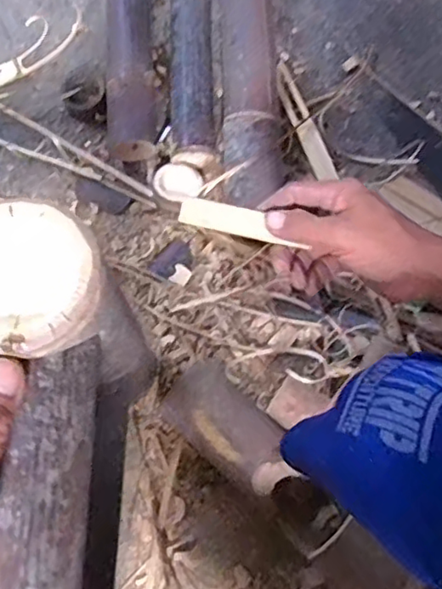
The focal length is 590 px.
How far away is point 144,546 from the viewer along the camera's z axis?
0.662m

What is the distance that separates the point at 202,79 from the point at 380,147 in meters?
0.246

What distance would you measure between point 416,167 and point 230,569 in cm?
51.5

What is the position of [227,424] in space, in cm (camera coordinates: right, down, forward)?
(0.6, 12.9, 62.7)

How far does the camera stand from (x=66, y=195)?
2.425 feet

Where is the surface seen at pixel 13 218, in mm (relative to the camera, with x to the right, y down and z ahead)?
(-97, -37, 274)

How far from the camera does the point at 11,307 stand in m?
0.272

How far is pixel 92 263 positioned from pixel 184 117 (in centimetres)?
47.8

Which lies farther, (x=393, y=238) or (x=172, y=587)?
(x=172, y=587)

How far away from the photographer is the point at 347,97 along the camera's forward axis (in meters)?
0.767

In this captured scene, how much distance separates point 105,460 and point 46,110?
1.569ft

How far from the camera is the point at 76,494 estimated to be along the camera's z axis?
0.950 ft

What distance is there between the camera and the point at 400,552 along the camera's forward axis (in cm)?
44.8

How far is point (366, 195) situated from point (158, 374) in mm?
358

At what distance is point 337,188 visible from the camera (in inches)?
17.55

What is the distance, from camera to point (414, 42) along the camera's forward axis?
780 millimetres

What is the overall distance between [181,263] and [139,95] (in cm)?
21.5

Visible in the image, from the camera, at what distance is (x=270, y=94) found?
0.703 metres

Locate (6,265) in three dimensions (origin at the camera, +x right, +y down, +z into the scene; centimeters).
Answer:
(-9.9, -1.5, 27.4)
